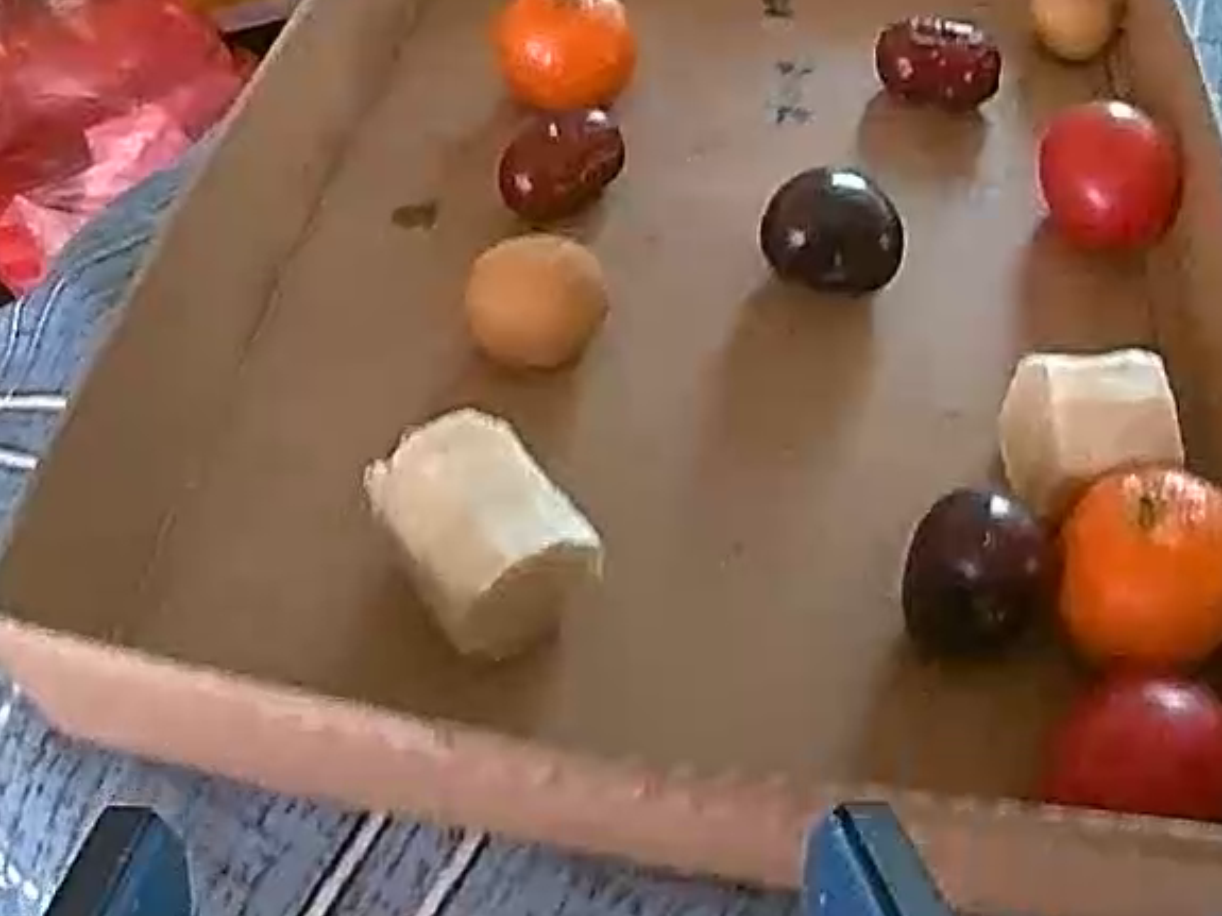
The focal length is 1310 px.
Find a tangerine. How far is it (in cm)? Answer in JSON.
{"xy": [1155, 566], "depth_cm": 18.8}
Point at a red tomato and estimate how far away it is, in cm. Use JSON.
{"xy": [1150, 747], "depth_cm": 17.5}
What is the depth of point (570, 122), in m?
0.278
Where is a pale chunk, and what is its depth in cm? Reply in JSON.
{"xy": [485, 528], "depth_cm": 20.1}
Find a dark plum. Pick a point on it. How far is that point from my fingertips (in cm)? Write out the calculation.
Where the fingertips would meet: at (490, 832), depth ≈ 13.1 cm
Dark plum: at (974, 570), depth ≈ 19.8 cm
Ahead = object depth - fingertip depth = 19.8 - 13.1 = 6.7 cm
Right of the fingertips ≈ 7.7 cm
Down from the fingertips ≈ -2.2 cm
Straight-line distance = √(ahead² + right² + down²) = √(6.7² + 7.7² + (-2.2)²) = 10.4 cm
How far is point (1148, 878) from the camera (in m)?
0.162
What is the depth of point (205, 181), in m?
0.253
